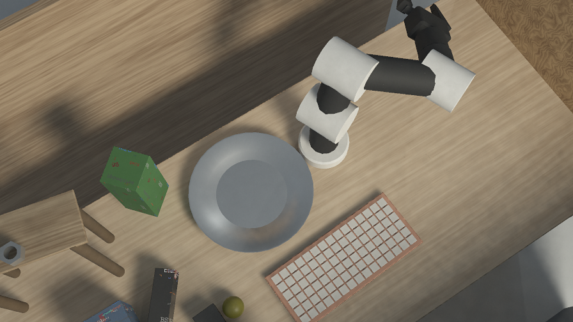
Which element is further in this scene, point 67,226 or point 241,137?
point 241,137

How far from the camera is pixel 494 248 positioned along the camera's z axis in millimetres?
1288

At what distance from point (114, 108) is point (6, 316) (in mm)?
522

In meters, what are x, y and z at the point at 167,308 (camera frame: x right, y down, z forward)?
(-0.226, 0.281, 1.210)

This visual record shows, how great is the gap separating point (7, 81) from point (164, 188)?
1.180 feet

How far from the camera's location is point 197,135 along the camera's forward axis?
6.290 feet

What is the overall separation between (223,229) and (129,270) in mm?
206

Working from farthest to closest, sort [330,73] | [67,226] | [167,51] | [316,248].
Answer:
1. [167,51]
2. [316,248]
3. [330,73]
4. [67,226]

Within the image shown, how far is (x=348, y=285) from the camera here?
4.101ft

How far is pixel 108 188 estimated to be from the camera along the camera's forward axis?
3.869ft

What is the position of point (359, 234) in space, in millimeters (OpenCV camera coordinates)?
(147, 148, 1283)

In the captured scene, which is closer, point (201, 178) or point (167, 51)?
point (201, 178)

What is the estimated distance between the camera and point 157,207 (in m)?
1.298

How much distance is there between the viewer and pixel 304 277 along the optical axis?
125.9 cm

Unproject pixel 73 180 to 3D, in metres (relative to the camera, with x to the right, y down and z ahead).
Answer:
(-0.570, 0.052, 1.701)

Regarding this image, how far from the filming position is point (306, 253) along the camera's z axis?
127.1 cm

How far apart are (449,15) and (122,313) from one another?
964 mm

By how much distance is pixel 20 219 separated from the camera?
101.2 cm

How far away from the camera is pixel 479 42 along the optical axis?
1.442 metres

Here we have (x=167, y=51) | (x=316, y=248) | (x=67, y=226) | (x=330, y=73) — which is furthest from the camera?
(x=167, y=51)

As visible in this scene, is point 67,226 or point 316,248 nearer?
point 67,226

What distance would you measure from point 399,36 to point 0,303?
0.990 metres

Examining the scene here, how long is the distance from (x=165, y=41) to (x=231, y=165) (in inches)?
12.33
